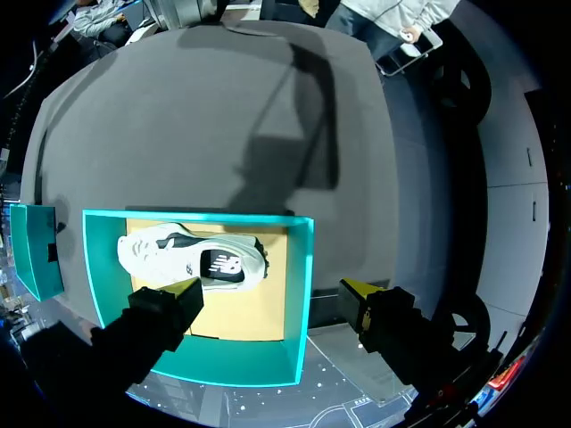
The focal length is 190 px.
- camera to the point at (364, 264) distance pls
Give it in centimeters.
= 39.2
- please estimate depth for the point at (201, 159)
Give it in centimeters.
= 35.0
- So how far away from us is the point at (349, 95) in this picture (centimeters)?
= 39.0
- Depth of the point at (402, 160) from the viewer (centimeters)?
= 122.9
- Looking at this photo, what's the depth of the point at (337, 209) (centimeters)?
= 38.3
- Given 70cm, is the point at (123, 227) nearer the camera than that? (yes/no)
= yes
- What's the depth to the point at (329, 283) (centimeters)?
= 38.1
